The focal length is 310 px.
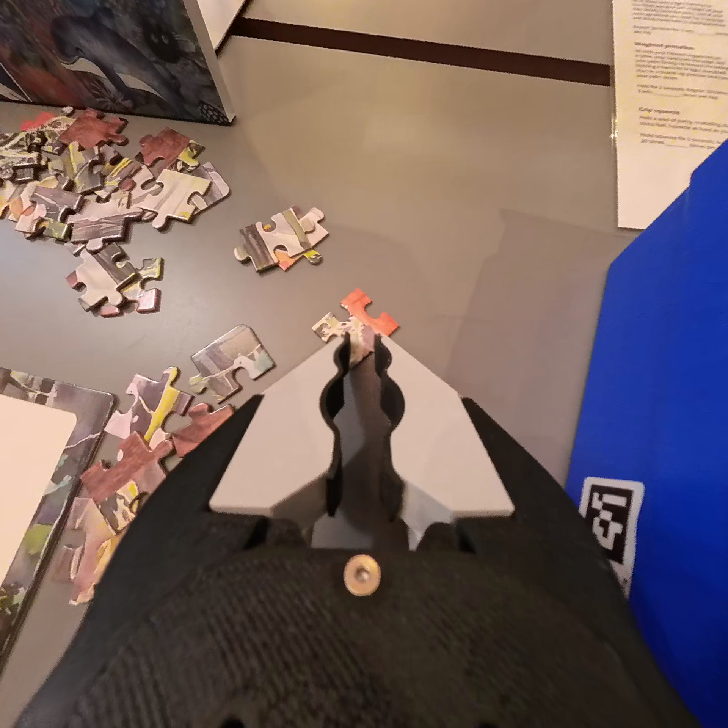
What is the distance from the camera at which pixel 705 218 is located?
0.100 meters

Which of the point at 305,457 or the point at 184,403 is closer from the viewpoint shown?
the point at 305,457

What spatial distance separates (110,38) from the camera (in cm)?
17.4

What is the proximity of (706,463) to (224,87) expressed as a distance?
0.937 ft

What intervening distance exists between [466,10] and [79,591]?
41.9 centimetres

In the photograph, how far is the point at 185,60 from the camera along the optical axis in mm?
175

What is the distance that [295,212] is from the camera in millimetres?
182

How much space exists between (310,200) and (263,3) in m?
0.195

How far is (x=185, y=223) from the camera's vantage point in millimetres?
184

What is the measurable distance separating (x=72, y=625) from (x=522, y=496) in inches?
7.39

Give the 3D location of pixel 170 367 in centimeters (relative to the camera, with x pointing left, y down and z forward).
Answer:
(10.1, 0.2, 15.9)

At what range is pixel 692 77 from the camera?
193 mm

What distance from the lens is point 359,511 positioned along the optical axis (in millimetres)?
136

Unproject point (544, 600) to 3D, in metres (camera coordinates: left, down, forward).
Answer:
(-0.028, 0.037, 0.047)

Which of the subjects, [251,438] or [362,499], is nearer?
[251,438]

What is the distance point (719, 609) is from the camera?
0.202ft

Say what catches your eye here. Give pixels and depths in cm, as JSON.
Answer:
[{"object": "blue plastic bin", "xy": [650, 394], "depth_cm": 10.0}, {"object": "printed paper sheet", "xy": [669, 98], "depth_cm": 19.0}]

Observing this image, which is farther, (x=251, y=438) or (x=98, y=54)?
(x=98, y=54)
